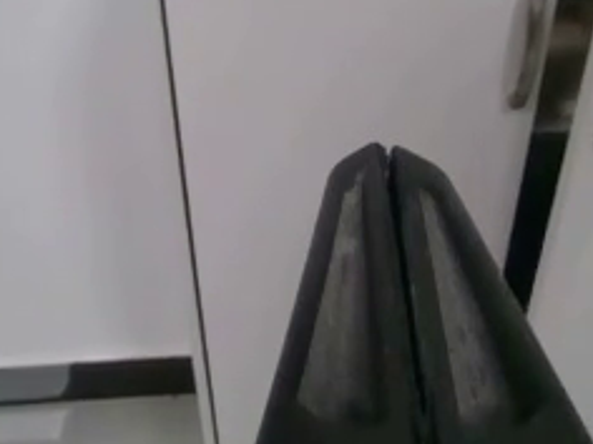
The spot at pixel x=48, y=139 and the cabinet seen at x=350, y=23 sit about 15.9 in from each other.
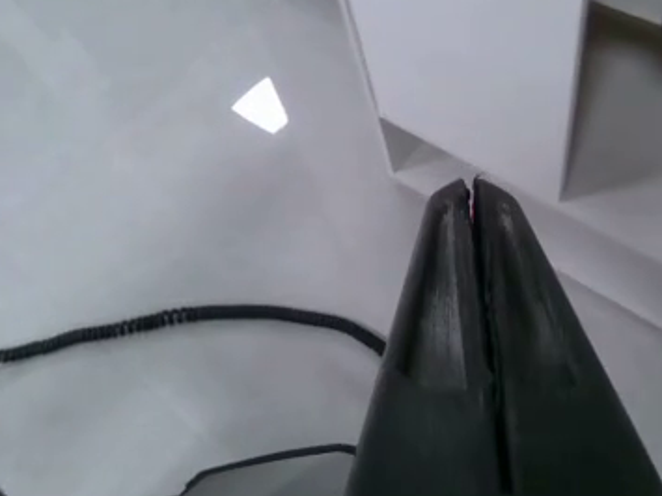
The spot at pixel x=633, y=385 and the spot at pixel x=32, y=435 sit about 27.8 in from each other.
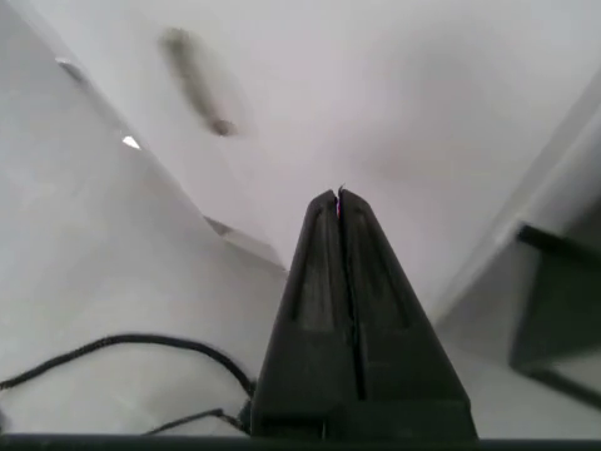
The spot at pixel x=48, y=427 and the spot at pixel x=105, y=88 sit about 29.3 in from each other.
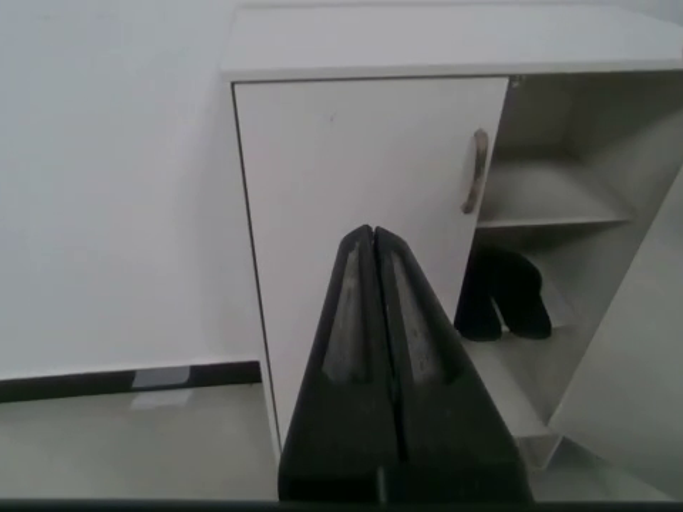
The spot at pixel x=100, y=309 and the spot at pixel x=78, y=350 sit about 4.9 in from each other.
